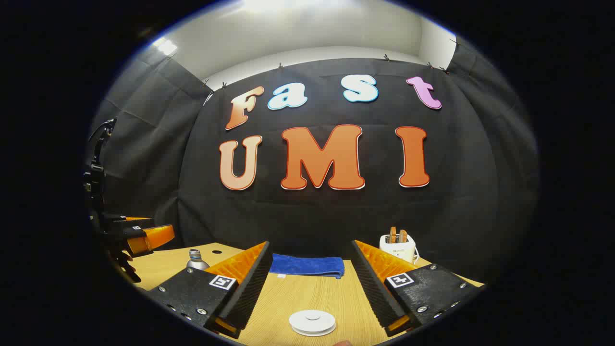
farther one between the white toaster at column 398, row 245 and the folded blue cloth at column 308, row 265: folded blue cloth
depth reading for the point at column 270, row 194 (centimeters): 69
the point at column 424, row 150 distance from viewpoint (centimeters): 54
